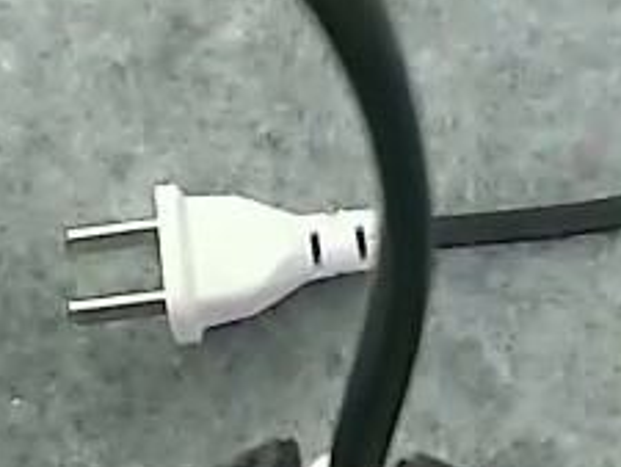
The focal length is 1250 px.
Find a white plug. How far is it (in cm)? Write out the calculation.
Position in the image: (233, 252)
Edge pixels: (211, 328), (227, 197)
Size in pixels = √((227 − 211)² + (328 − 197)²) = 132 px
Real size ≈ 2.3 cm
Depth = focal length × real size ÷ size in pixels = 1250 × 2.3 ÷ 132 = 21.8 cm
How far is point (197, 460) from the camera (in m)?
0.207
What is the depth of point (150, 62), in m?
0.246
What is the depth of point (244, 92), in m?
0.242
